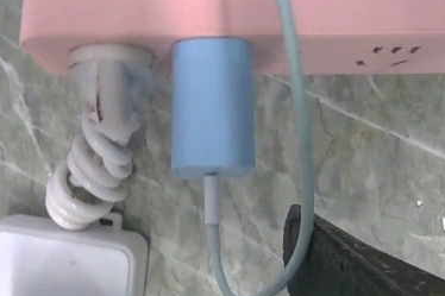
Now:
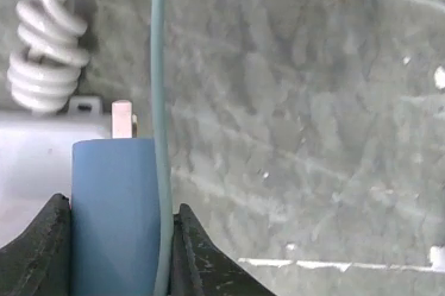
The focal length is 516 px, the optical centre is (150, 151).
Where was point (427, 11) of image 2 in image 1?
[441, 163]
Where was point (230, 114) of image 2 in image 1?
[254, 226]
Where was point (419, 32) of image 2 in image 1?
[432, 180]
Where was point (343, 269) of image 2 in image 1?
out of view
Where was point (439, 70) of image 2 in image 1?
out of view
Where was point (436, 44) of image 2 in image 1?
out of view
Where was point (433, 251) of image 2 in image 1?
out of view
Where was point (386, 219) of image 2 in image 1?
out of view
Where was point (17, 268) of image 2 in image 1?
on the gripper
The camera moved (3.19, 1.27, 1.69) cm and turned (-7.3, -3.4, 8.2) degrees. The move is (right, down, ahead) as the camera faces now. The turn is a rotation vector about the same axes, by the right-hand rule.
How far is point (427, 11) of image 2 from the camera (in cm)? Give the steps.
Match in image 1: (441, 163)
Lens distortion: small
With the camera's turn undone = (441, 163) rotated by (7.3, 3.4, -8.2) degrees = (480, 50)
Shift in x = 480 − 427 = 53 px
Pixels from centre = 480 − 150 = 330 px
Depth = (focal length × move right − pixels from centre × move ahead) ÷ shift = (516 × 3.19 − 330 × 1.69) ÷ 53 = (1646.04 − 557.7) ÷ 53 = 1088.34 ÷ 53 = 20.5 cm
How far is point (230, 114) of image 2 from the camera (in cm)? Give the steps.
Match in image 1: (254, 226)
Lens distortion: small
With the camera's turn undone = (254, 226) rotated by (7.3, 3.4, -8.2) degrees = (290, 143)
Shift in x = 290 − 230 = 60 px
Pixels from centre = 290 − 150 = 140 px
Depth = (focal length × move right − pixels from centre × move ahead) ÷ shift = (516 × 3.19 − 140 × 1.69) ÷ 60 = (1646.04 − 236.6) ÷ 60 = 1409.44 ÷ 60 = 23.5 cm
